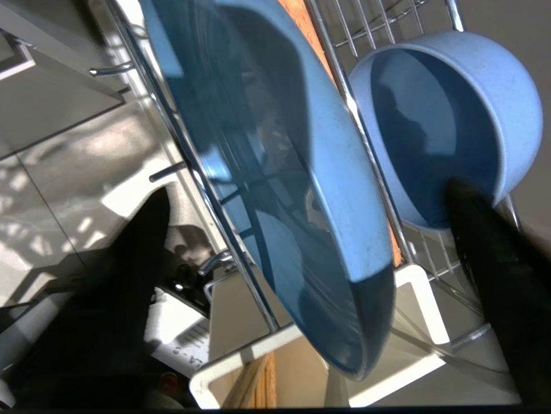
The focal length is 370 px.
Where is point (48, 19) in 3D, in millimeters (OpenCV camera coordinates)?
(-214, -176, 353)

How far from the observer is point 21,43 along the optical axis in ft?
1.060

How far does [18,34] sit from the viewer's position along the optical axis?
0.306 meters

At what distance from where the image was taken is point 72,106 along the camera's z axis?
1.912ft

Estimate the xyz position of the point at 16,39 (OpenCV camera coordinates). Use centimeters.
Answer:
(-21.6, -13.9, 31.4)

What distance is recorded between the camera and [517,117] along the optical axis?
164 mm

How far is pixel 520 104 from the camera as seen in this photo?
164 mm

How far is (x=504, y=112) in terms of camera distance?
162 millimetres

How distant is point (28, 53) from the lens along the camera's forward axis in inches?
13.53

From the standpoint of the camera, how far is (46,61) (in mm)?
383

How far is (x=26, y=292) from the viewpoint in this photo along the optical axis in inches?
31.48
